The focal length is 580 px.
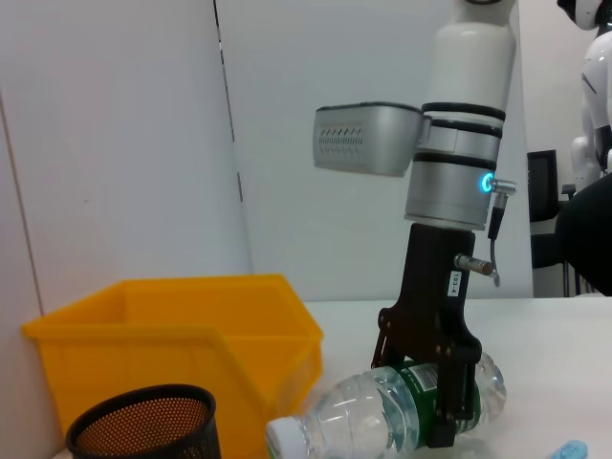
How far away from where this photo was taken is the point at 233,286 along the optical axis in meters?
0.553

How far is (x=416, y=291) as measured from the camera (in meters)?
0.408

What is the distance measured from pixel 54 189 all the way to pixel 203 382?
0.762ft

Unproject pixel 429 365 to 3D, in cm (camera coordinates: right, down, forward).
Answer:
(9.0, 9.3, 40.5)

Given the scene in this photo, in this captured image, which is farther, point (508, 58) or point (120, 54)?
point (120, 54)

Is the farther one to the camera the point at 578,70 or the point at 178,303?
the point at 578,70

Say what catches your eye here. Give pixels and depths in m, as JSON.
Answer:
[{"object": "bottle", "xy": [374, 425], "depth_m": 0.371}]

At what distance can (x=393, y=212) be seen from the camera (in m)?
0.807

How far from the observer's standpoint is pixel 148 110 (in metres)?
0.664

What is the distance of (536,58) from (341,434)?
2549 millimetres

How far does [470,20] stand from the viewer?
1.252 feet

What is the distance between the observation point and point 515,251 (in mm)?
771

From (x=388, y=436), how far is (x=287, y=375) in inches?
4.38

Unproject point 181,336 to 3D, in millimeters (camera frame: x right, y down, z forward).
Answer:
(-86, 76, 427)

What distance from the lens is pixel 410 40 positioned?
0.751 meters

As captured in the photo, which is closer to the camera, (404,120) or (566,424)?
(404,120)

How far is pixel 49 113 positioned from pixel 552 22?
247.5cm

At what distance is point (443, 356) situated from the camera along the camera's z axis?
1.263ft
